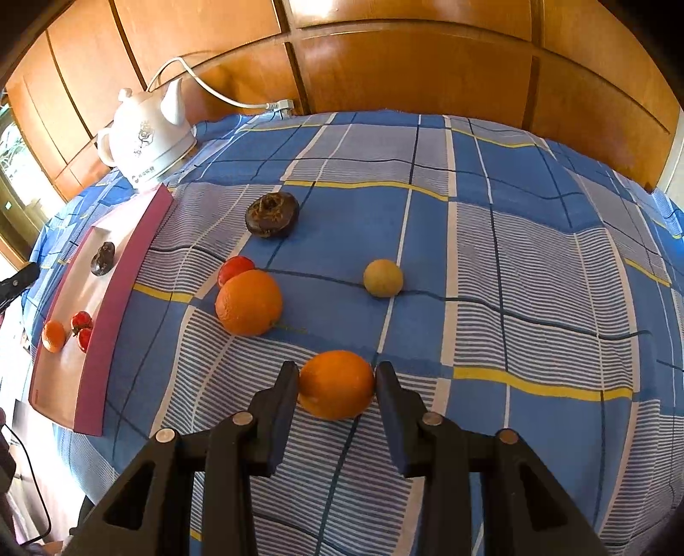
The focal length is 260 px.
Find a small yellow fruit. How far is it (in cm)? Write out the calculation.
Pixel: (383, 279)
Endpoints: (363, 278), (402, 278)
Span in pixels = 402 - 363 = 39 px
Actual span ≈ 2.4 cm
Distance from the camera = focal length · actual span / span in pixels = 260 · 2.4 / 39 = 16.0 cm
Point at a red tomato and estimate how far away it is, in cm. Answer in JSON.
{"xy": [236, 265], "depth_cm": 17.3}
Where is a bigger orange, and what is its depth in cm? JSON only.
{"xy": [336, 381], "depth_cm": 11.2}
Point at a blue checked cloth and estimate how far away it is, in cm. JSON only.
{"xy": [538, 313], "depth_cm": 14.1}
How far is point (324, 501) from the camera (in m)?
0.101
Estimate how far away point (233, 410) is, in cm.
13.5
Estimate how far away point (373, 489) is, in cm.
10.1
